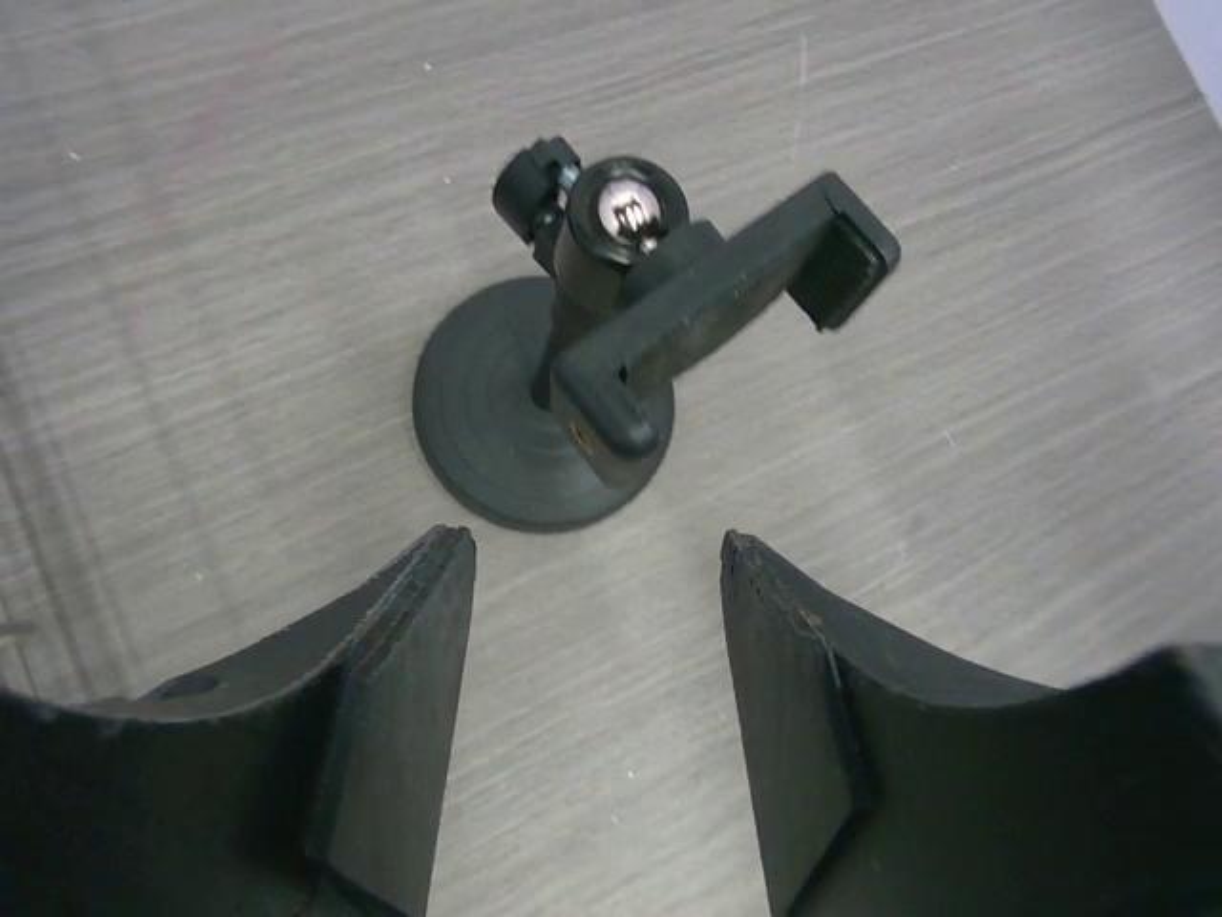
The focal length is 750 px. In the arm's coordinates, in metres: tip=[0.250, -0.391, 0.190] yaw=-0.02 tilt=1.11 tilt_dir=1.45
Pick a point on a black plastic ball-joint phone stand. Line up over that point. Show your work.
Black plastic ball-joint phone stand: pixel (545, 447)
Spot straight below the gripper: (519, 597)
Gap right in the image ≈ 0.008 m
Gap up in the image ≈ 0.060 m
Image right, in the arm's axes = (cos(yaw), sin(yaw)) = (cos(-0.02), sin(-0.02)) = (1.000, -0.020)
Image up, in the arm's axes = (-sin(yaw), cos(yaw)) = (0.020, 1.000)
Move = gap right × image right + gap up × image up = 0.008 × (1.000, -0.020) + 0.060 × (0.020, 1.000) = (0.009, 0.060) m
Target = tip + move = (0.250, -0.391) + (0.009, 0.060) = (0.259, -0.331) m
Distance to move = √(0.009² + 0.060²) = 0.061 m
Already lined up (within 0.02 m)? 0.061 ≥ 0.02, so no
